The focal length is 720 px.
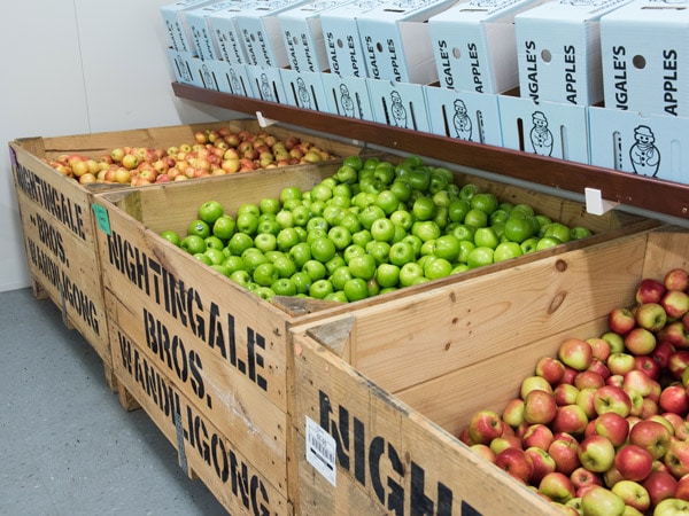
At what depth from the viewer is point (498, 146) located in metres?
2.03

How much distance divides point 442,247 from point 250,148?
74.3 inches

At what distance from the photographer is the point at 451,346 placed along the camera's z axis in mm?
1783

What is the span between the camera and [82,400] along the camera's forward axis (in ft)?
10.3

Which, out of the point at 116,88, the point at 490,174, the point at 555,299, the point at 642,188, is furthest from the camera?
the point at 116,88

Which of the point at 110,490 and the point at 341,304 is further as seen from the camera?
the point at 110,490

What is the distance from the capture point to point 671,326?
2.00m

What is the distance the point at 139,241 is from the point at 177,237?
0.35 meters

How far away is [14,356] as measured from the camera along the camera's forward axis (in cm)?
354

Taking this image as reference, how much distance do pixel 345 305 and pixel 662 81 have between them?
86 cm

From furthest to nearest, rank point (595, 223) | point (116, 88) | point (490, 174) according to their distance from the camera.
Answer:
point (116, 88), point (490, 174), point (595, 223)

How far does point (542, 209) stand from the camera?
2521 mm

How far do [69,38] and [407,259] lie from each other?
2.90 m

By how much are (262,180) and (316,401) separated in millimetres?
1693

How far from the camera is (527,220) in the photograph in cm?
235

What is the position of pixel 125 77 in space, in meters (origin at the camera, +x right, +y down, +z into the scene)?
(-1.34, -1.11, 4.40)

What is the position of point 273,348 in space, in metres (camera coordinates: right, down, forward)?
(-0.17, 0.21, 1.69)

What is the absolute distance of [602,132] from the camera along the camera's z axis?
67.3 inches

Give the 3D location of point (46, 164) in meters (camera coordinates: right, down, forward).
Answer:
(-1.42, -0.44, 3.40)

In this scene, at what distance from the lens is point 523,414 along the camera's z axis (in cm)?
188

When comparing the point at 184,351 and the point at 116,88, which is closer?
the point at 184,351

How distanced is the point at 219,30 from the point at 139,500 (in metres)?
2.14

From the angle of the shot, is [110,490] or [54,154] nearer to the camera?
[110,490]
